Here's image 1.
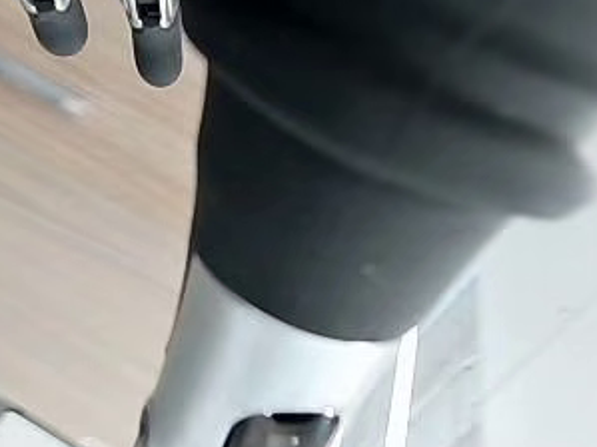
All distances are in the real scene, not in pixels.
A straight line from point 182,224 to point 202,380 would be 46.9 cm long.
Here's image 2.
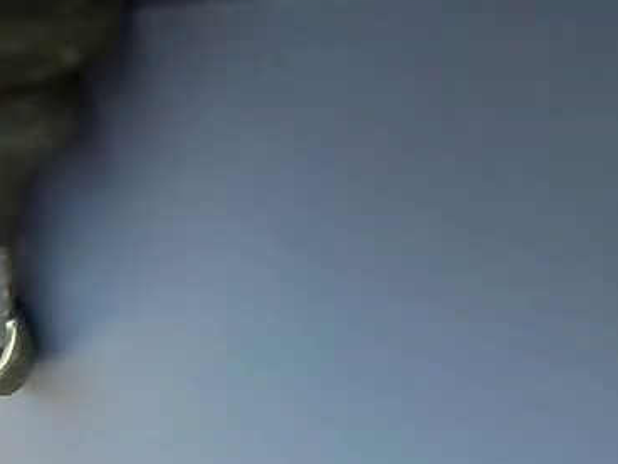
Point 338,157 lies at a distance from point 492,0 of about 2.8 cm.
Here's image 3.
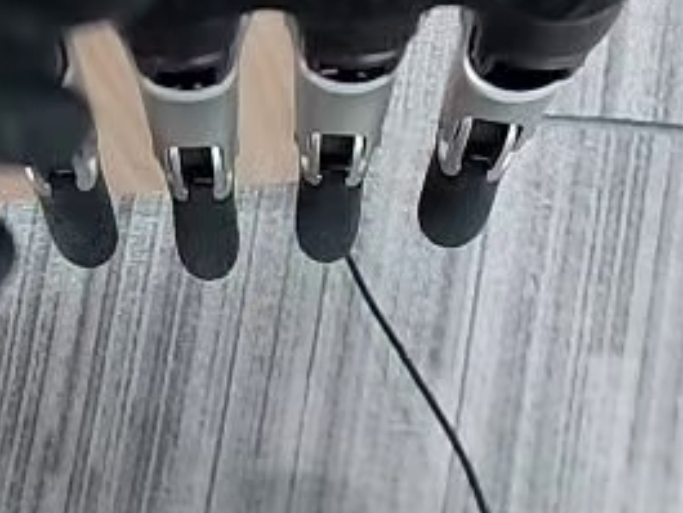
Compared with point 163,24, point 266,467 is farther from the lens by 50.5 cm.
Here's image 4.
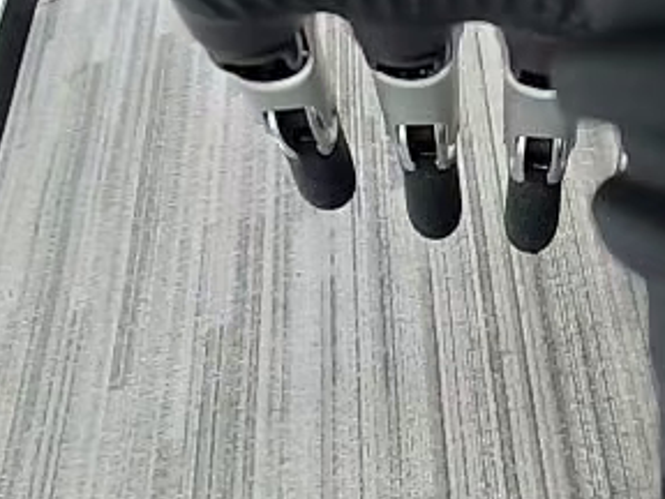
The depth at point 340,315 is 66.4 cm.
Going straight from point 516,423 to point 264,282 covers 31.1 cm.
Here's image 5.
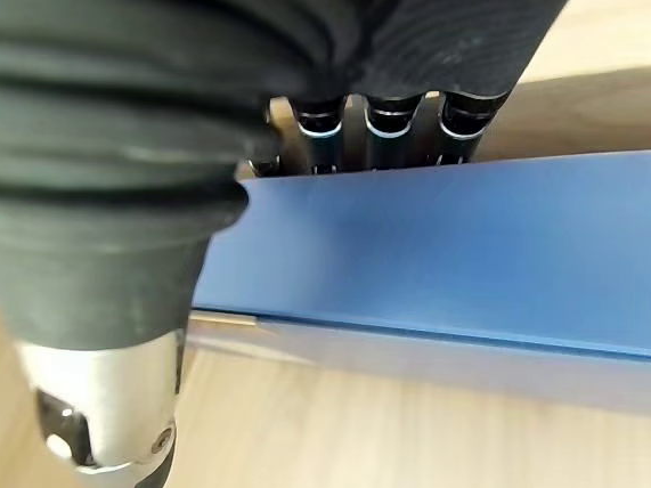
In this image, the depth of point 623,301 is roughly 9.0 cm.
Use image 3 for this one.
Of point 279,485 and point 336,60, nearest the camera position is point 336,60.
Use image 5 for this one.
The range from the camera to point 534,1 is 7.6 cm.
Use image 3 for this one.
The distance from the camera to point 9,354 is 61.7 cm.
